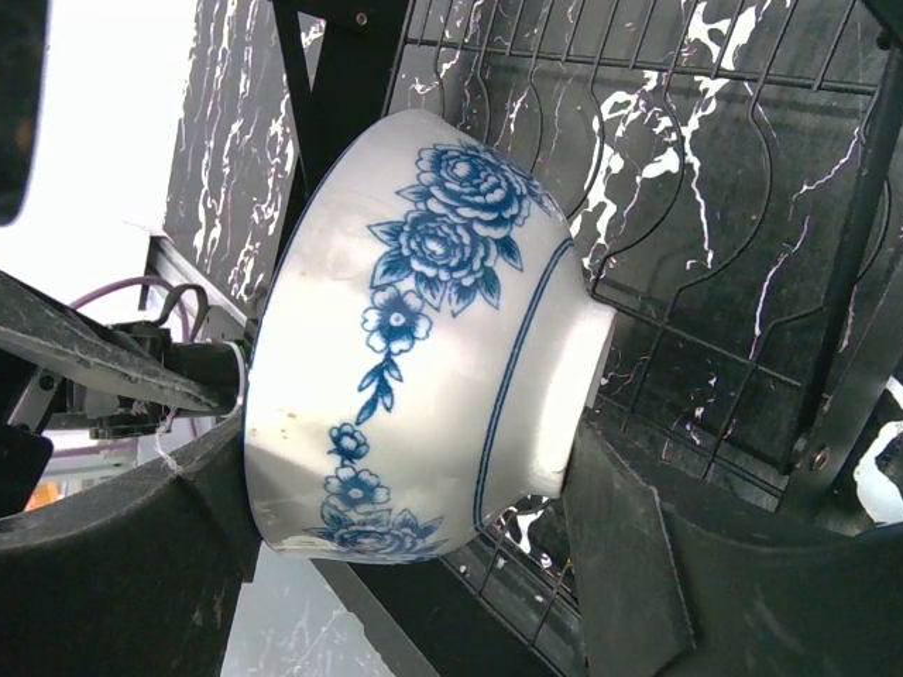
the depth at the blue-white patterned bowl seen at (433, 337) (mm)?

approx. 107 mm

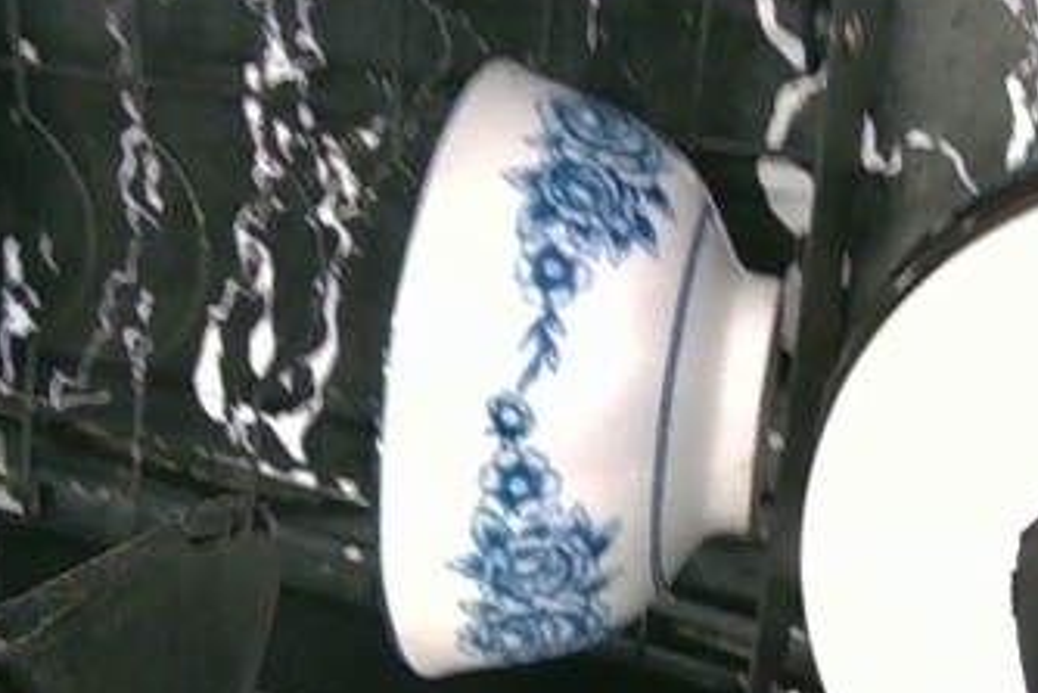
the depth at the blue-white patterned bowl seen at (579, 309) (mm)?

approx. 218 mm

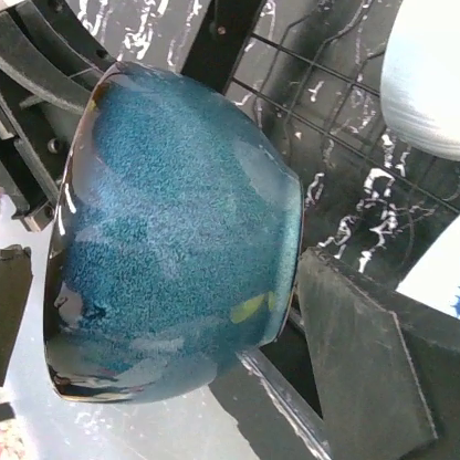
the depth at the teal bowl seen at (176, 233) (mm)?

approx. 128 mm

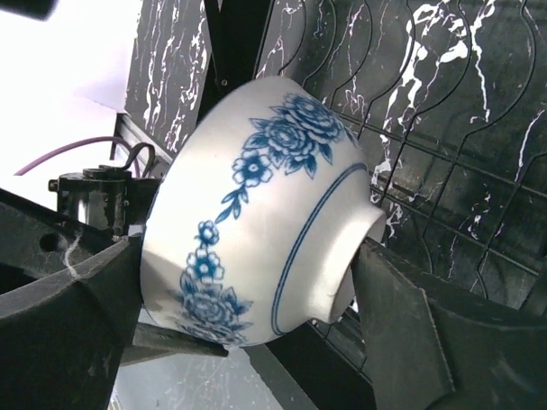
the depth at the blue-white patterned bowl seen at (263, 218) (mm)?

approx. 119 mm

